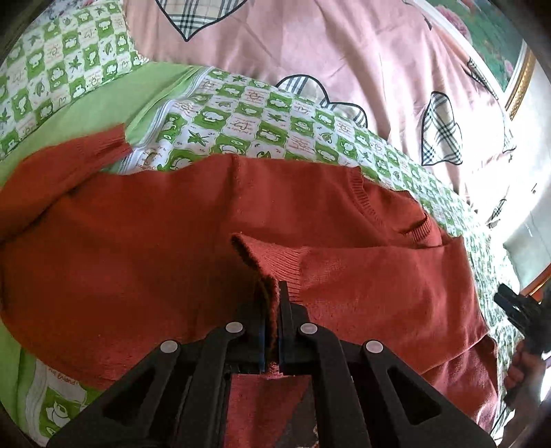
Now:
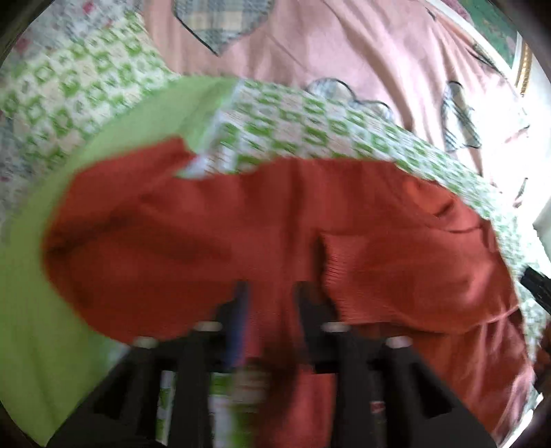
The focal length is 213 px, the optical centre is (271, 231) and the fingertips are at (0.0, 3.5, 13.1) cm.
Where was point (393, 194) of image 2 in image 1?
[354, 205]
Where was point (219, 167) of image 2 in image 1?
[152, 162]
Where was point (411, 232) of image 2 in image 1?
[368, 251]
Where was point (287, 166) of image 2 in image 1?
[224, 163]
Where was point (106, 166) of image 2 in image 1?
[43, 156]
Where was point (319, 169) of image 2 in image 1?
[264, 169]
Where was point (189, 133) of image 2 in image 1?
[132, 123]
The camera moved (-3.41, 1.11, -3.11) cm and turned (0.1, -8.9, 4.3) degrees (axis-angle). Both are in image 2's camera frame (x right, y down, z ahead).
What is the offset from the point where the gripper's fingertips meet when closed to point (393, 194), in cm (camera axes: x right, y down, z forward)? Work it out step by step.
Match in image 1: (354, 205)
Lens distortion: too large to triangulate
Depth by eye ~ 24.9 cm
Right of the camera ~ 16.4 cm
Down from the camera ~ -5.0 cm
From the fingertips = (right, down, depth) - fingertips = (16.4, -5.0, 24.9) - (0.0, 3.5, 13.1) = (16.4, -8.5, 11.8) cm
Between the fingers? no
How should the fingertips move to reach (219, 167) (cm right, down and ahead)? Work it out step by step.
Match in image 1: (152, 162)
Lens distortion: too large to triangulate
Depth by eye ~ 23.0 cm
Right of the camera ~ -5.9 cm
Down from the camera ~ -7.3 cm
From the fingertips = (right, down, depth) - fingertips = (-5.9, -7.3, 23.0) - (0.0, 3.5, 13.1) = (-5.9, -10.8, 9.9) cm
Between the fingers? no
